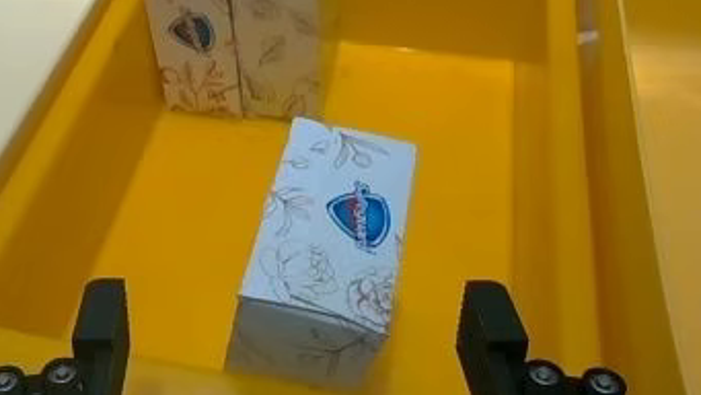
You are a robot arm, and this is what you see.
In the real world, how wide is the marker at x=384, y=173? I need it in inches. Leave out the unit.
Can't see any marker.
Point to a single carton, then give the depth in inches.
x=329, y=245, 7.7 inches
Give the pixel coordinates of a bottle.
Not in view.
